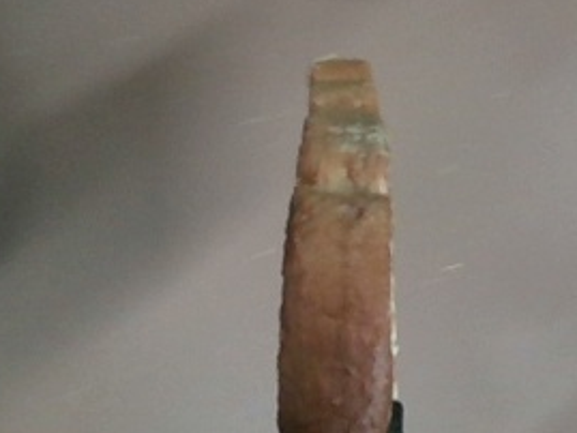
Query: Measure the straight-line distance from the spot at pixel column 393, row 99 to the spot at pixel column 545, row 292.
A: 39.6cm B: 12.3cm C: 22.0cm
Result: C
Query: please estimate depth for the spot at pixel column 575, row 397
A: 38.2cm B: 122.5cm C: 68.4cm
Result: C
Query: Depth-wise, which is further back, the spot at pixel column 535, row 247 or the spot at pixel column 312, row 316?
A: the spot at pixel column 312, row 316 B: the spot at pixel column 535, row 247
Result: B
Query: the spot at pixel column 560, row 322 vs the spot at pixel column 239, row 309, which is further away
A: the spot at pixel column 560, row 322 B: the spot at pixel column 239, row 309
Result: A
